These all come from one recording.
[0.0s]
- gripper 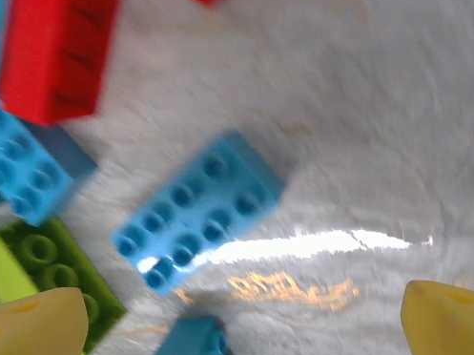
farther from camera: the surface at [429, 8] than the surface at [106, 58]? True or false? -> false
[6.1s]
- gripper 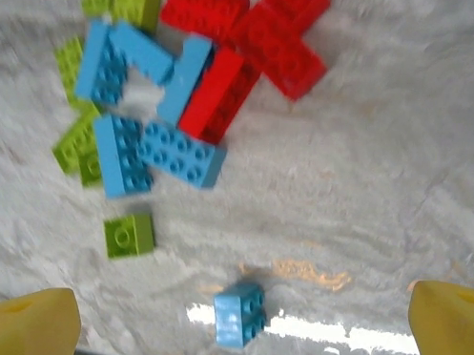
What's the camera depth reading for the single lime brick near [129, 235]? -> 11.3 inches
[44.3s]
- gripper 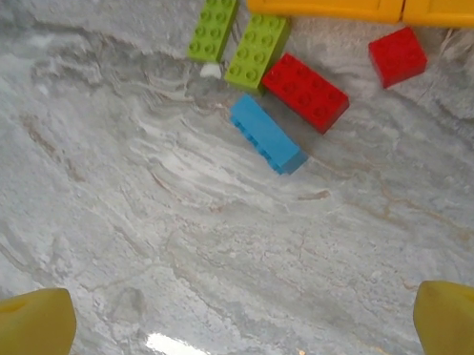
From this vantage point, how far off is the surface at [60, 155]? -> 14.9 inches
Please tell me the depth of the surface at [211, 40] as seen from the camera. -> 13.0 inches
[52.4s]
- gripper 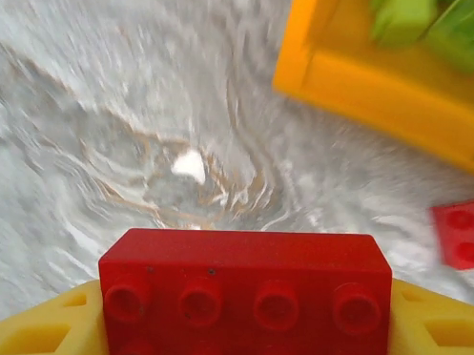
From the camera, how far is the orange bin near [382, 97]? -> 6.6 inches
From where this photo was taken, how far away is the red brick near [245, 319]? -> 3.0 inches
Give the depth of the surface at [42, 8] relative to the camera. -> 9.5 inches
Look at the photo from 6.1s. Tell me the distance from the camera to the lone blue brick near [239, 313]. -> 9.2 inches
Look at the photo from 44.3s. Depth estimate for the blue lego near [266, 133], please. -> 10.8 inches
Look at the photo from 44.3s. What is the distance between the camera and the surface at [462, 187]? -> 9.9 inches
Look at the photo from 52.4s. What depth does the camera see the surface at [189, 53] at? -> 8.9 inches
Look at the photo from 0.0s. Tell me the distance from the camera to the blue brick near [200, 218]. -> 5.2 inches
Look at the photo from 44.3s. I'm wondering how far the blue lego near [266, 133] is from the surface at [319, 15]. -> 4.0 inches
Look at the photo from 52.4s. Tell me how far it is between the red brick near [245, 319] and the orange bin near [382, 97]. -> 5.1 inches
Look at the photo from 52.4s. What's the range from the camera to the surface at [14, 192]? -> 9.2 inches
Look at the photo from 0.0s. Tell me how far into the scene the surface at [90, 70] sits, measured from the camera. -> 5.5 inches
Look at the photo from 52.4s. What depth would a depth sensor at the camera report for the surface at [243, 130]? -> 8.6 inches
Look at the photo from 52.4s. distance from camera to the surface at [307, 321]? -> 3.0 inches
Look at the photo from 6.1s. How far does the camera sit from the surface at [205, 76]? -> 9.9 inches
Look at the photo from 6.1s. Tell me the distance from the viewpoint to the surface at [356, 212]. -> 9.3 inches
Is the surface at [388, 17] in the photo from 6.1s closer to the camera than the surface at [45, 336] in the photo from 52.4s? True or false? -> false
